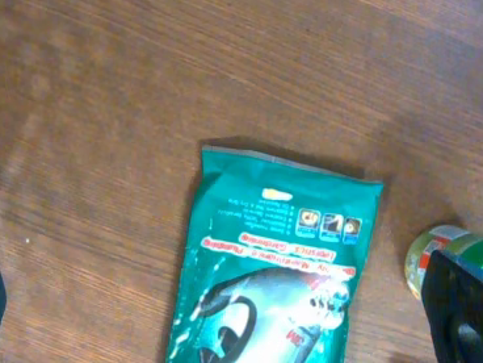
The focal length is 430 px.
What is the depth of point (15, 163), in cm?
33.0
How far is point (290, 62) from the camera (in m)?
0.35
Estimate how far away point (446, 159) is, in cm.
34.6
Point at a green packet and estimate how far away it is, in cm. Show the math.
Location: (284, 213)
Edge pixels: (185, 251), (357, 283)
Span in the image = sqrt((357 - 185)^2 + (283 - 251)^2) = 175 px
Actual span ≈ 12.9 cm
Depth = focal length * actual span / span in the image = 430 * 12.9 / 175 = 31.7 cm
